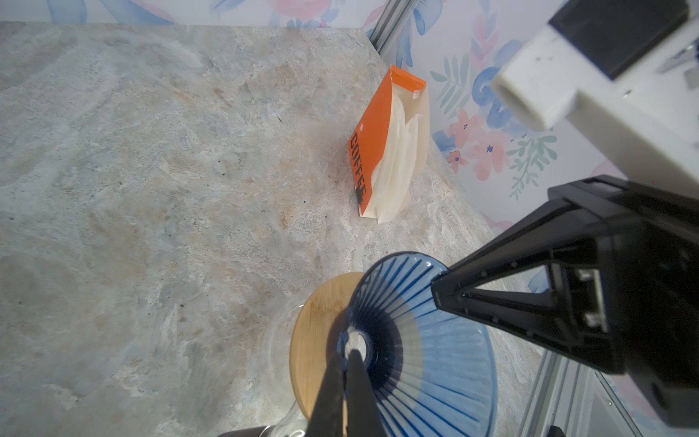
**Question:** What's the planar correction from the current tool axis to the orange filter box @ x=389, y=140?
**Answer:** Move 5.8 cm right and 3.9 cm up.

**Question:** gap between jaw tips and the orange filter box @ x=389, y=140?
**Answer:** That's about 25.2 cm.

